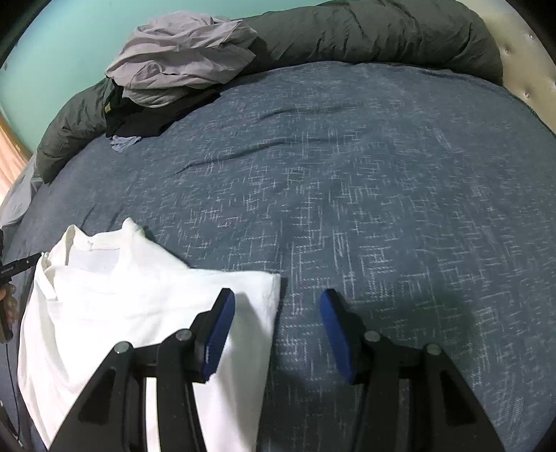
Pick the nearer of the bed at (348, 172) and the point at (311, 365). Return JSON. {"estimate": "point at (311, 365)"}
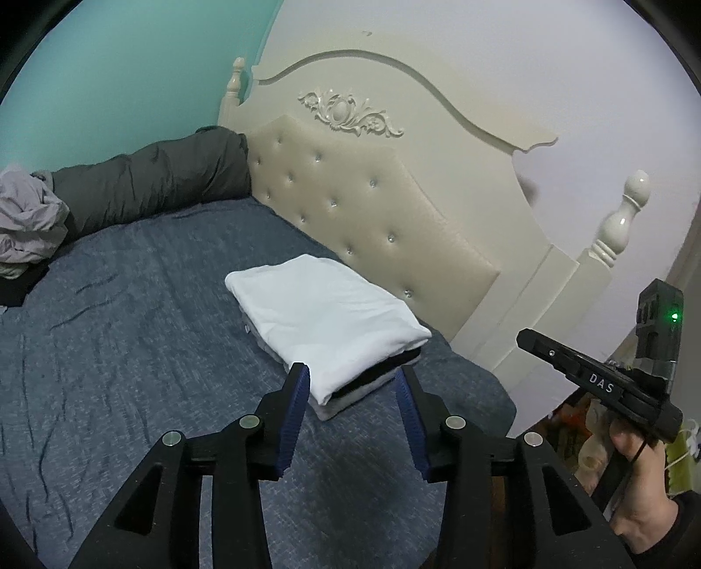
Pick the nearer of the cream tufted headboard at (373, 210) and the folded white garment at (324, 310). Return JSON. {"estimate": "folded white garment"}
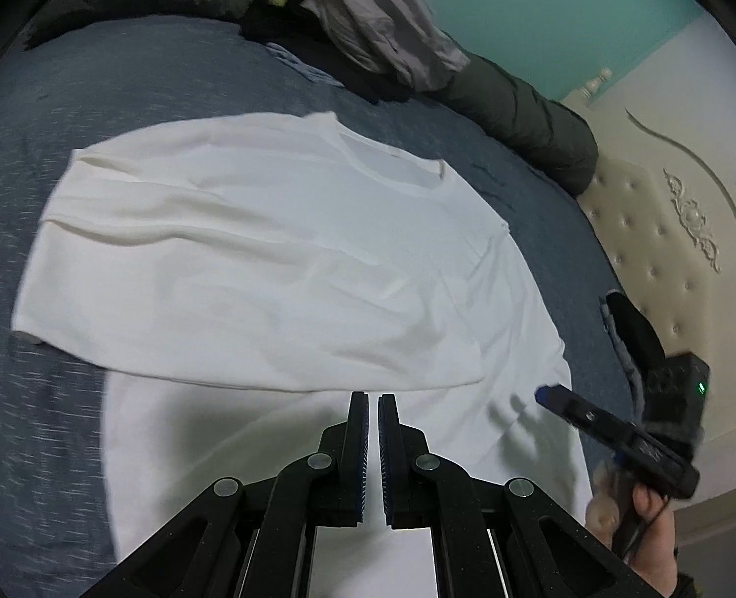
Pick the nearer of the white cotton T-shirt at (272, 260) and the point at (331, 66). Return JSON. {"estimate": "white cotton T-shirt at (272, 260)"}
